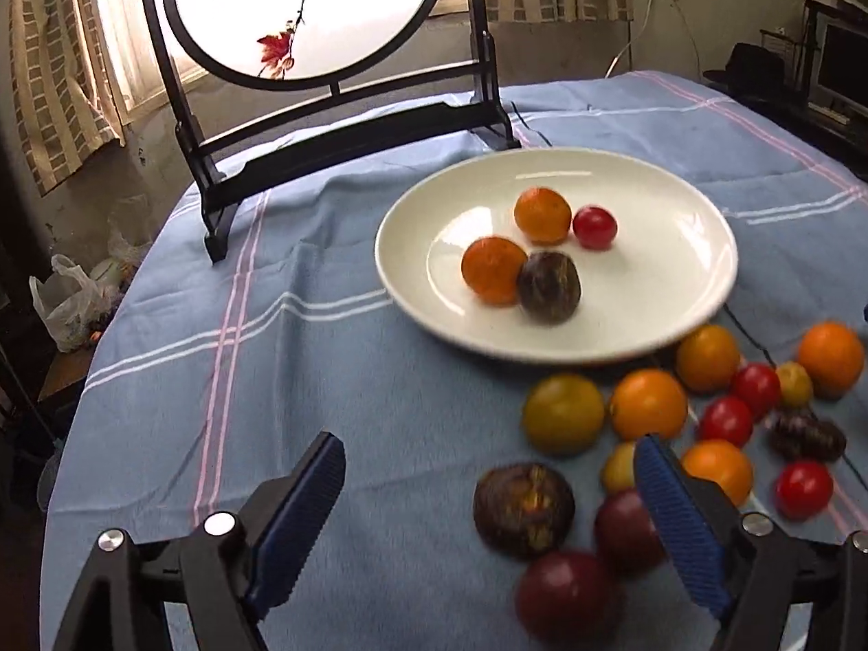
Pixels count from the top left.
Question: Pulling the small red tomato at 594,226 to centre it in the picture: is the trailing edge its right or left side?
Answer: right

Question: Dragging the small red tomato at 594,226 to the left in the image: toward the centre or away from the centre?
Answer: toward the centre

